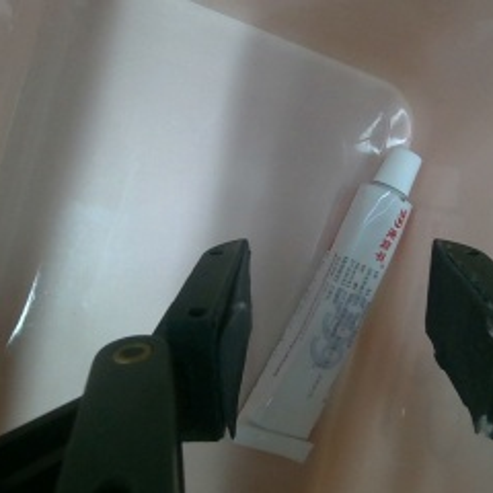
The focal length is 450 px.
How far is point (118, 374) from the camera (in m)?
0.062
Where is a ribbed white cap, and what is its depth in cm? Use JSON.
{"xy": [399, 169], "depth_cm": 17.6}
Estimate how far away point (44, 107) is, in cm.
15.2
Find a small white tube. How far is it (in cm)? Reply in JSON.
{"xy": [284, 405], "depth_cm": 17.4}
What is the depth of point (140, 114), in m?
0.161
